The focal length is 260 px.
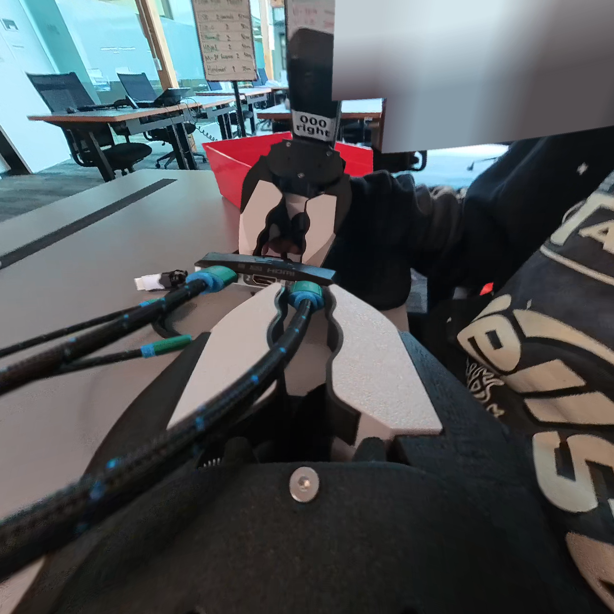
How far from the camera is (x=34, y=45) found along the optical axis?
3.658 m

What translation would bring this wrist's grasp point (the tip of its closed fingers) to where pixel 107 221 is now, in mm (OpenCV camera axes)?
(-390, -157, 360)

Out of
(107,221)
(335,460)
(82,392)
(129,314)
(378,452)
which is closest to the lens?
(378,452)

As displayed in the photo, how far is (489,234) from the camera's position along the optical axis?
305mm

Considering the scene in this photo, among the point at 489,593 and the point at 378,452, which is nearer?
the point at 489,593

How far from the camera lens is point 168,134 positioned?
282.4cm

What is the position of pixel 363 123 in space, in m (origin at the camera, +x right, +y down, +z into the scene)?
(0.493, -1.591, 2.238)

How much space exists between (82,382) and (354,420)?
0.875 ft

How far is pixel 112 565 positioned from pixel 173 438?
0.023m

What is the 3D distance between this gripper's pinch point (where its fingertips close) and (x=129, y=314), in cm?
8.3

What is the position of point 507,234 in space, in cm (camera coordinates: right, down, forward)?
(22.2, -8.1, 28.6)

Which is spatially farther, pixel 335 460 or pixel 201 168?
pixel 201 168

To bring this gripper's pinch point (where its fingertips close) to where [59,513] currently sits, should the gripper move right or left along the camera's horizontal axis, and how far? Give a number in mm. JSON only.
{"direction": "left", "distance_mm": 41}

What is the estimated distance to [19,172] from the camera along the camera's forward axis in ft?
11.835

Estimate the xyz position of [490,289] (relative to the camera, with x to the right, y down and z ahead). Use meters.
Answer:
(0.233, -0.022, 0.327)

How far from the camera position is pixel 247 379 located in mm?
73

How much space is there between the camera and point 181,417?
0.217 ft

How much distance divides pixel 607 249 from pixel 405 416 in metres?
0.210

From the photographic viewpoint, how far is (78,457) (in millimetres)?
181

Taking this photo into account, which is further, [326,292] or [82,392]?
[82,392]

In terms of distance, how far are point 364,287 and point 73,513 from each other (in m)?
0.276

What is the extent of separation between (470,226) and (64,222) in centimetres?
70.5

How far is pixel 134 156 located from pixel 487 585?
3.262m

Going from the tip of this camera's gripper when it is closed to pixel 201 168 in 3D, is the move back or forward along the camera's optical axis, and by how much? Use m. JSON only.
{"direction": "forward", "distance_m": 3.406}

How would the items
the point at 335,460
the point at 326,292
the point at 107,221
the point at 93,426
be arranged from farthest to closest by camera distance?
the point at 107,221 > the point at 93,426 > the point at 335,460 > the point at 326,292

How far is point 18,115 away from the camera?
3.427 m

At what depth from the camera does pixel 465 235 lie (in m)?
0.327
